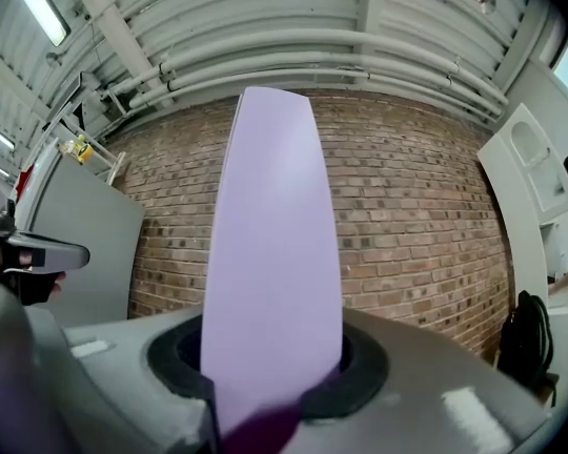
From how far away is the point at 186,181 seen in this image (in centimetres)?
79.1

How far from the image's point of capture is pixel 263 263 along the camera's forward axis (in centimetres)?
7.0

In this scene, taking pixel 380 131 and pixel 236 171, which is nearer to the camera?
pixel 236 171

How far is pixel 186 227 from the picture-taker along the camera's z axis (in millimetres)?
701

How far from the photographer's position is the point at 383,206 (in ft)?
2.326

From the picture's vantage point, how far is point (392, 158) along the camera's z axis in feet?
2.626

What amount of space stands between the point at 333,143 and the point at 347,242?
57.1 cm

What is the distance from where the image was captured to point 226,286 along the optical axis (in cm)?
6.3

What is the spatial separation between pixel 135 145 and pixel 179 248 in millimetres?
1232

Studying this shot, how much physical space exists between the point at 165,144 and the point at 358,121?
1.406 metres

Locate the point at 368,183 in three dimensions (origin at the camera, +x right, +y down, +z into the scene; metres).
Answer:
(0.432, -0.215, 0.749)

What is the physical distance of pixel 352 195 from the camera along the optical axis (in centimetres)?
72.9

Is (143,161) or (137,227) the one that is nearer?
(137,227)

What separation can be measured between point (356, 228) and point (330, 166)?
344 mm

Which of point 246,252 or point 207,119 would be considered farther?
point 207,119

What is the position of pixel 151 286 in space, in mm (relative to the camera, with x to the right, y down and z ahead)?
(-643, 307, 607)

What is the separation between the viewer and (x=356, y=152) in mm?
813
